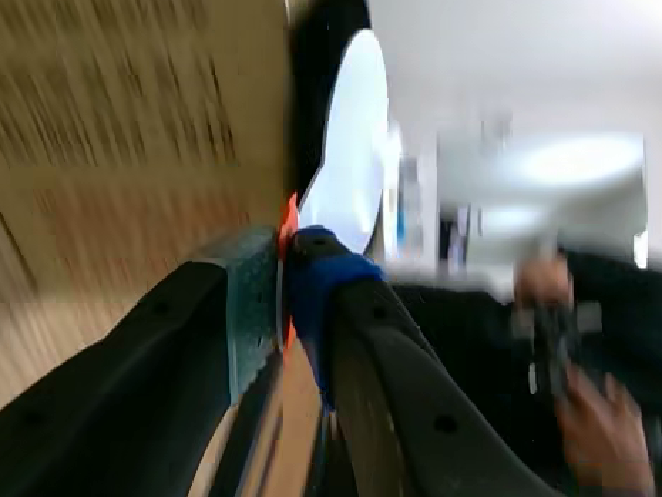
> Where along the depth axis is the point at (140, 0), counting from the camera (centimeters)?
12.6
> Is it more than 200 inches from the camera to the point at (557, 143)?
No
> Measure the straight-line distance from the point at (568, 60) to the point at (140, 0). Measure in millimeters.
2381
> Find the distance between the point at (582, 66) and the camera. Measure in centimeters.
220.5
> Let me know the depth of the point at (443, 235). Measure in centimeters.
273.5
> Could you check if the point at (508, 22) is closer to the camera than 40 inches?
No
